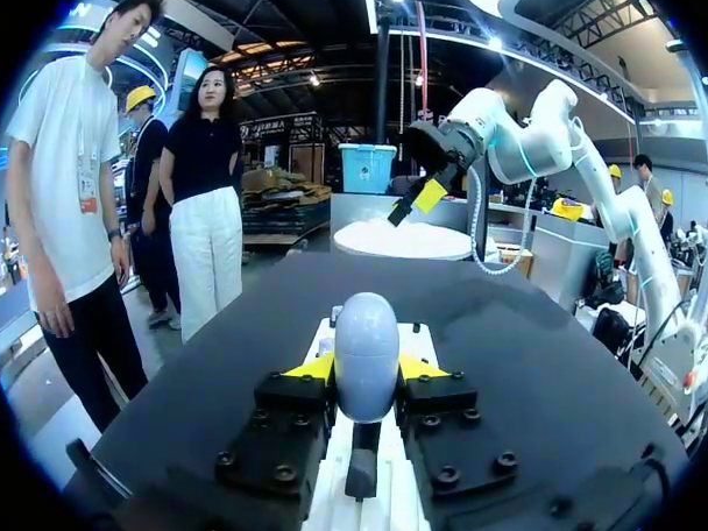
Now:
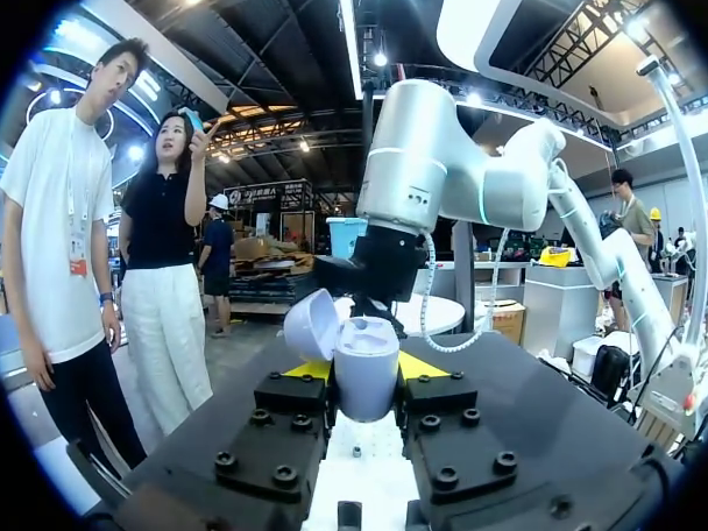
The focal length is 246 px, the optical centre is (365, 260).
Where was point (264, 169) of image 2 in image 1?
[272, 103]
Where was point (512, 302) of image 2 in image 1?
[521, 247]
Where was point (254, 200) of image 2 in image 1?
[262, 134]
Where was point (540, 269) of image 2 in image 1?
[551, 219]
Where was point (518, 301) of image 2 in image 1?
[527, 247]
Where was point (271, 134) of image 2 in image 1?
[279, 69]
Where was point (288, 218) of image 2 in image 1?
[297, 151]
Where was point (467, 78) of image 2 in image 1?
[490, 22]
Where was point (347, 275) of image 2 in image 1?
moved
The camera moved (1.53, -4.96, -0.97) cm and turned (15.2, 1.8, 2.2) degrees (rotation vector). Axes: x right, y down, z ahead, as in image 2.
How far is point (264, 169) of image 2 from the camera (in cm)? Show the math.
In image 1: (272, 103)
Lens distortion: too large to triangulate
Depth ≈ 598.1 cm
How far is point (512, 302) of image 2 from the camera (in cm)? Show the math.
In image 1: (521, 247)
Lens distortion: too large to triangulate
Depth ≈ 213.7 cm
